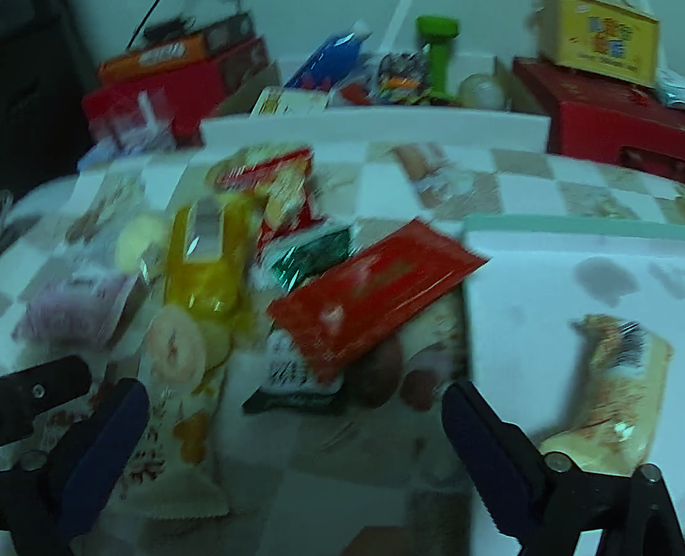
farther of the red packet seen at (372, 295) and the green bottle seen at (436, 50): The green bottle
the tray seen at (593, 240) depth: 24.0 centimetres
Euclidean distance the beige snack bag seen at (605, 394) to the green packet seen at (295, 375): 15.1 centimetres
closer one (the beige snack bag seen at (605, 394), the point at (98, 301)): The beige snack bag seen at (605, 394)
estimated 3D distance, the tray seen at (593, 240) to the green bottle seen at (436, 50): 45.6 centimetres
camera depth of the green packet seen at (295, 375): 18.1 centimetres
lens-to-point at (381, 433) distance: 17.9 centimetres
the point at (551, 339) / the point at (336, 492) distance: 15.0 centimetres
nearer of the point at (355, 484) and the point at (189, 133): The point at (355, 484)
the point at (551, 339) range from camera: 20.3 centimetres
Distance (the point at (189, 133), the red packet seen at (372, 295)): 49.5 centimetres
